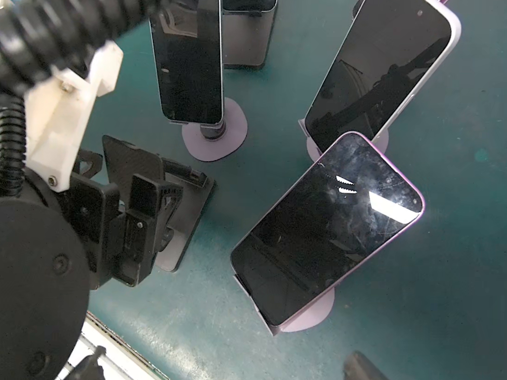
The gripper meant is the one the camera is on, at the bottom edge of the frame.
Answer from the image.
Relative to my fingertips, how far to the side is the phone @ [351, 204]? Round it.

right: 9 centimeters

